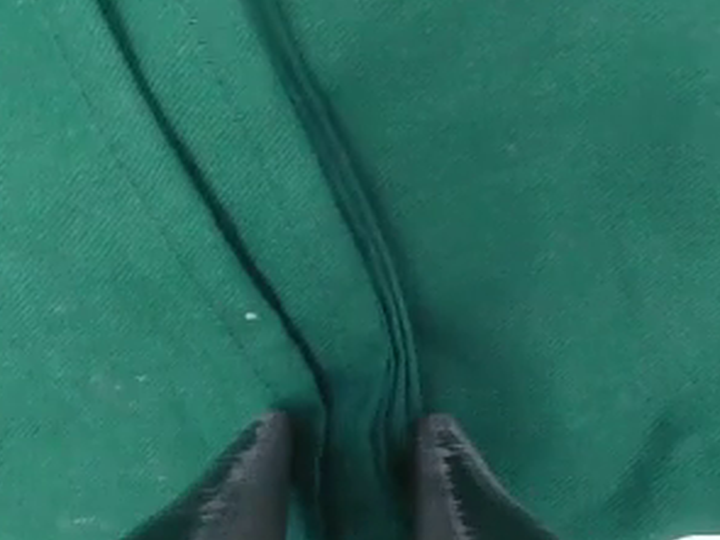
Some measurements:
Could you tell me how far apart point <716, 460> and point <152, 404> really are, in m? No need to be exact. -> 0.09 meters.
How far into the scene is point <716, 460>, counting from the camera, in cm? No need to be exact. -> 15 centimeters.
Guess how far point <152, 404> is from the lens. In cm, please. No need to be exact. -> 14 centimeters.
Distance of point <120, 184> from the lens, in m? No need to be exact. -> 0.13 meters.
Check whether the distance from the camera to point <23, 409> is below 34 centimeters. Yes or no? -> Yes.
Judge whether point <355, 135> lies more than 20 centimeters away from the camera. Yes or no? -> No.
